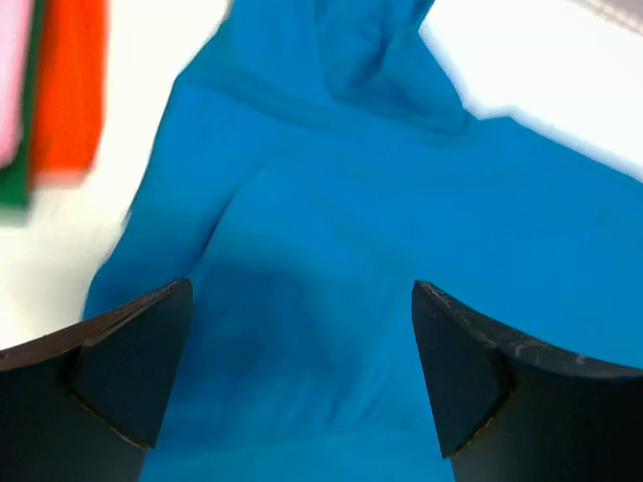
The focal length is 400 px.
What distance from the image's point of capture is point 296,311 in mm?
259

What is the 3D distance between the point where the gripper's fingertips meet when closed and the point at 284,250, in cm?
10.6

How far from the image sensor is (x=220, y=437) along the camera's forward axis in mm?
254

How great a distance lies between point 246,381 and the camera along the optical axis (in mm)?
255

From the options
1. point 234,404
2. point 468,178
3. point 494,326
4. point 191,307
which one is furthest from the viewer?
point 468,178

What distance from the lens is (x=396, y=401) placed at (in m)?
0.283

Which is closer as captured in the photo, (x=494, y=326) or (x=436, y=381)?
(x=494, y=326)

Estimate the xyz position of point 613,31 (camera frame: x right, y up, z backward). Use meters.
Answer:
(0.233, 0.166, -0.304)

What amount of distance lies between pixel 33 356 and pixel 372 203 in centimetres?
21.7

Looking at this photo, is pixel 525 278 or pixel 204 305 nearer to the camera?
pixel 204 305

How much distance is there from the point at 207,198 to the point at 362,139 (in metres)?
0.107

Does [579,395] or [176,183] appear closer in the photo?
[579,395]

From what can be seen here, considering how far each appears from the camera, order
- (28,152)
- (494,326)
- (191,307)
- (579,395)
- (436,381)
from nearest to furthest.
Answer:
(579,395) < (494,326) < (436,381) < (191,307) < (28,152)

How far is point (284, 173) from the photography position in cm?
24.9

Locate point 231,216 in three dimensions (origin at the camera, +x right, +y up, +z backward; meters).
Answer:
(-0.051, 0.018, -0.243)

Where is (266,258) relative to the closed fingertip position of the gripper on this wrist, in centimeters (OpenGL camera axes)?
(-2.5, 0.8, -10.2)

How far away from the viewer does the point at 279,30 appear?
0.239 metres

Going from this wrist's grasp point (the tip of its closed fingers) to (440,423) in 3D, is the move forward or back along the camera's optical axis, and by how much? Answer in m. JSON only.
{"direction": "back", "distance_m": 0.034}

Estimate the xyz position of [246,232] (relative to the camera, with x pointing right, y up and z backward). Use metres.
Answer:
(-0.042, 0.008, -0.247)

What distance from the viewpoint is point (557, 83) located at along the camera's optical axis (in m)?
0.296

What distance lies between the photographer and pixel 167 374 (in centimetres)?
12.6

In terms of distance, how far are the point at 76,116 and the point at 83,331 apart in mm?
164

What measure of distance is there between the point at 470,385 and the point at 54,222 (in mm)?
230

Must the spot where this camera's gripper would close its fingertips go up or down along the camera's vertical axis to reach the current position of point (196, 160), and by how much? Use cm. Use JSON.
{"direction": "up", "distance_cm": 6.7}

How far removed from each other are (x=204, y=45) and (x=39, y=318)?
0.186 metres

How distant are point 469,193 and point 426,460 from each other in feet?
0.661

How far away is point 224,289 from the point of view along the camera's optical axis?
0.808ft
